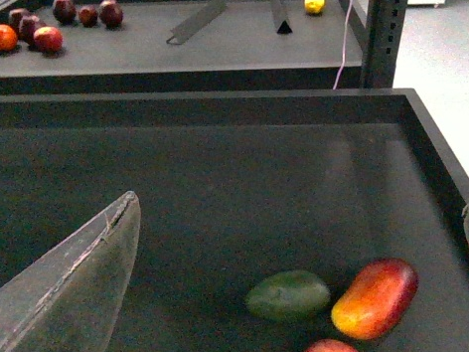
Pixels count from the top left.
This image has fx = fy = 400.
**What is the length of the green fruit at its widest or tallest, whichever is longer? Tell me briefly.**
Measured end to end, the green fruit is approximately 10.0cm.

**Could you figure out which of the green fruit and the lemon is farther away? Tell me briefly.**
As for the green fruit and the lemon, the farther away is the lemon.

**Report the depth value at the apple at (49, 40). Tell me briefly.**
The camera sees the apple at (49, 40) at a depth of 116.5cm.

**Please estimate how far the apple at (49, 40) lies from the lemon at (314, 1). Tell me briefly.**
The apple at (49, 40) and the lemon at (314, 1) sit about 85.4cm from each other.

